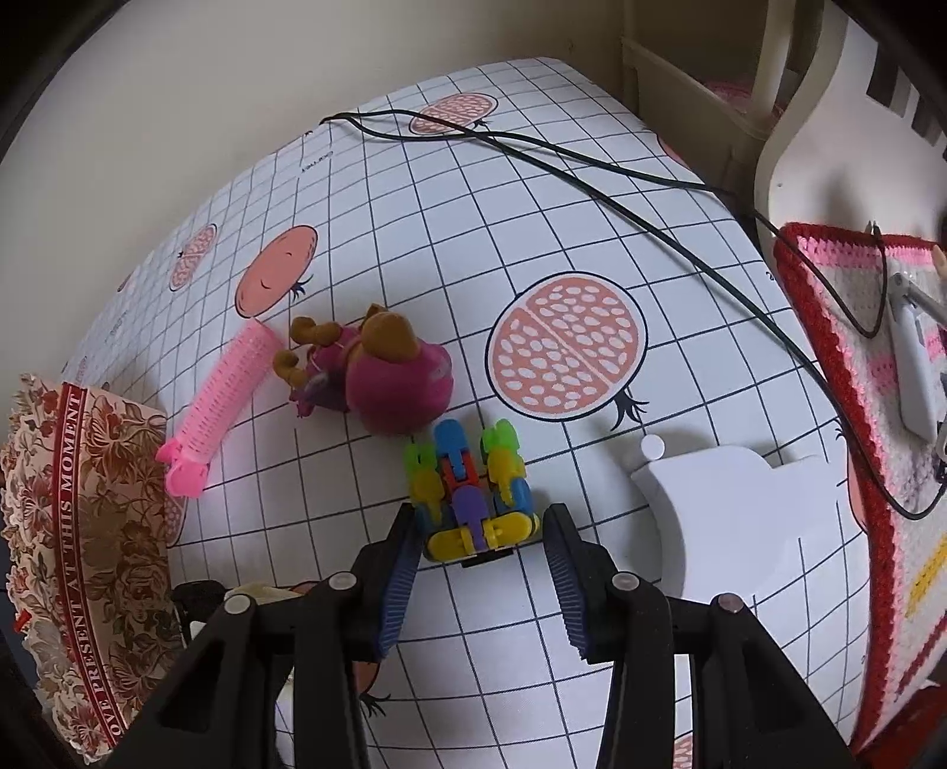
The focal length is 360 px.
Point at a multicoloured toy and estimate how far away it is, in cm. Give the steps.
Pixel: (458, 524)
Edge pixels: (411, 501), (525, 471)
Size in pixels = sqrt((525 - 411)^2 + (501 - 471)^2) = 118 px
Physical size ≈ 3.7 cm
Depth = focal length * physical size / size in pixels = 360 * 3.7 / 118 = 11.3 cm
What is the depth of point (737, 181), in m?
0.190
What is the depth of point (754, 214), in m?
0.129
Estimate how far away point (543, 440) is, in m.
0.135
